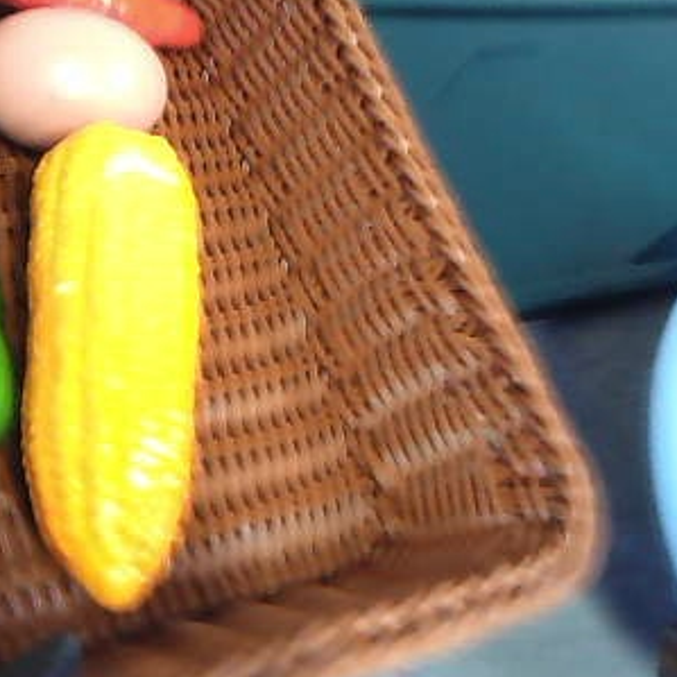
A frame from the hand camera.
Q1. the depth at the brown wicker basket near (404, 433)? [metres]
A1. 0.326 m

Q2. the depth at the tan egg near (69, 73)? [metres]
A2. 0.310 m

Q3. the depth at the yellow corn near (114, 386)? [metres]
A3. 0.260 m

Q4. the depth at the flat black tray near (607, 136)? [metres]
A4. 0.483 m

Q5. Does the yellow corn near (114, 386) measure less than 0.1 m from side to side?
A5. Yep

